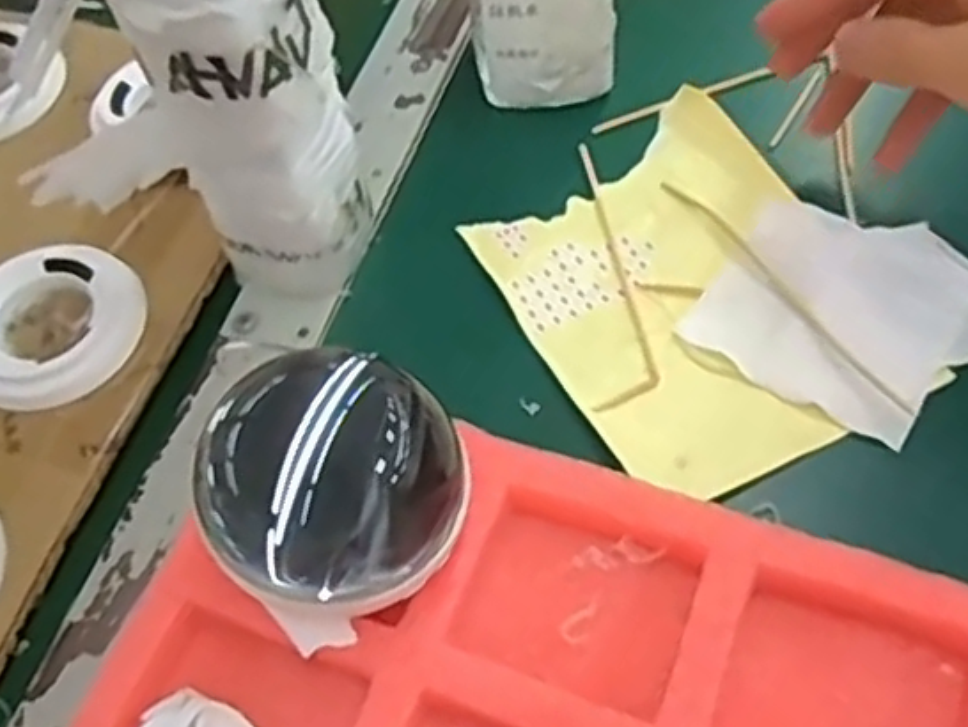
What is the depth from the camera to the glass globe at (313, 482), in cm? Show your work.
Edge pixels: (191, 482), (469, 482)
Real span across the view ~ 7.9 cm
Span in pixels = 469 - 191 = 278 px
Focal length ~ 1010 px
Distance from the camera = focal length * real span / span in pixels = 1010 * 7.9 / 278 = 28.7 cm
